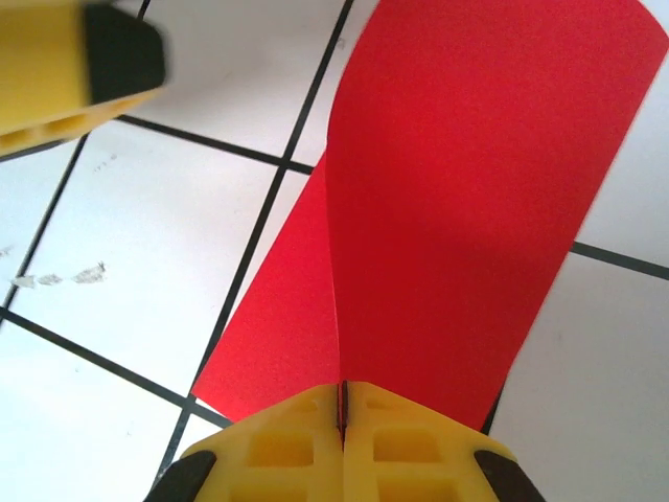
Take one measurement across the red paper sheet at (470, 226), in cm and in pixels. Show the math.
True size ≈ 9.1 cm
Endpoints: (327, 156), (557, 270)
Size in pixels = √((557 - 327)² + (270 - 156)²) = 257 px
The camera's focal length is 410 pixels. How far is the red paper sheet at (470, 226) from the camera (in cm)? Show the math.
Distance = focal length × true size / size in pixels = 410 × 9.1 / 257 = 14.5 cm
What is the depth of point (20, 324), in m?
0.178
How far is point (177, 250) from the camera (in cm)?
16.9
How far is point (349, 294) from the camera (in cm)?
14.6
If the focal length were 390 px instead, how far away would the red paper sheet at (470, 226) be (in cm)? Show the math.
Distance = focal length × true size / size in pixels = 390 × 9.1 / 257 = 13.8 cm
